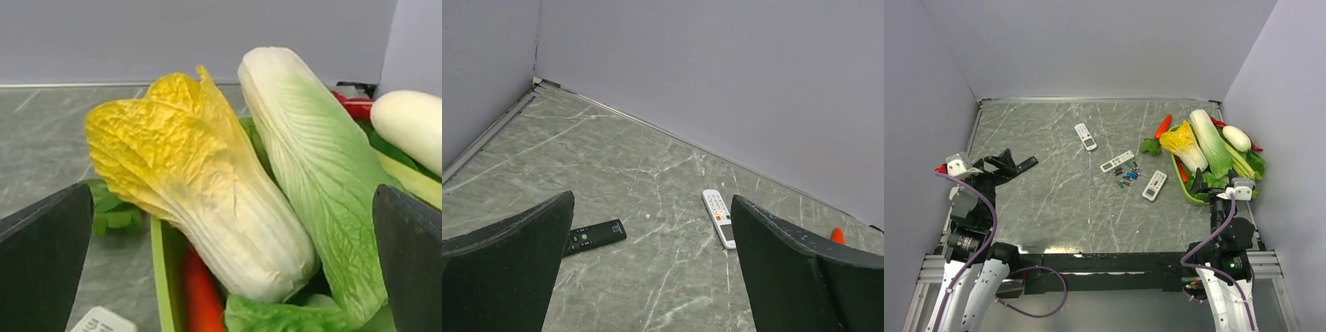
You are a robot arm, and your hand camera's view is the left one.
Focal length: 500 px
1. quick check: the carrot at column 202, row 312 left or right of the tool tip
Left for the carrot at column 202, row 312.
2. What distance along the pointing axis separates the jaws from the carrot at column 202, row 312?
5.8 centimeters along the approach axis.
